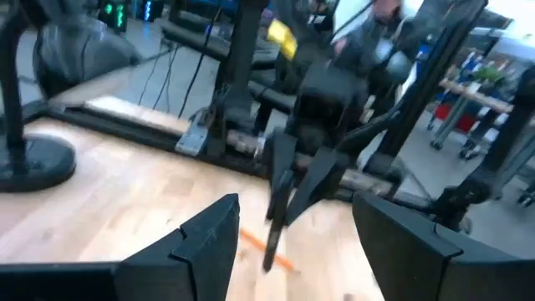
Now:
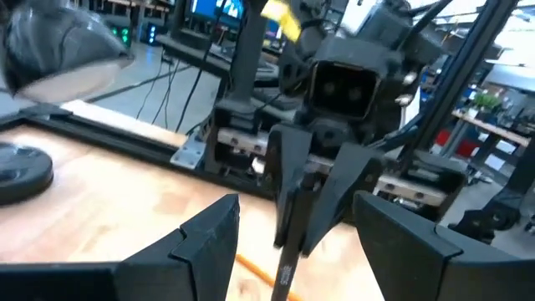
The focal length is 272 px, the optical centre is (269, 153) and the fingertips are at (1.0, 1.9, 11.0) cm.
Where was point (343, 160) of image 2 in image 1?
[317, 162]
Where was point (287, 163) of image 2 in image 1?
[277, 162]
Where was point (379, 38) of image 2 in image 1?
[355, 63]
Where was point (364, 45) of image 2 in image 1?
[338, 77]
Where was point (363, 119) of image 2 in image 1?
[336, 128]
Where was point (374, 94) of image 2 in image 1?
[342, 114]
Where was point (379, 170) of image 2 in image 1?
[342, 170]
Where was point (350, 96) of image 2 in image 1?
[327, 111]
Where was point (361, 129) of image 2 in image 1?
[334, 135]
